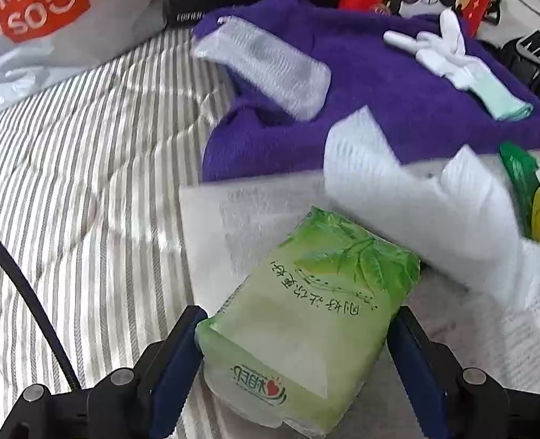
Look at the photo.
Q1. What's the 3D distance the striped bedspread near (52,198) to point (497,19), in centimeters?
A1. ~58cm

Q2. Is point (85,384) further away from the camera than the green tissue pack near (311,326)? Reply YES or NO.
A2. YES

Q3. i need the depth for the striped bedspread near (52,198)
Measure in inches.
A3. ~7in

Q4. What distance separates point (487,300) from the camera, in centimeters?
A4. ~16cm

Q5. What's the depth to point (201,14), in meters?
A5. ~0.32m

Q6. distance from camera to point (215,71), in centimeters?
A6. ~28cm

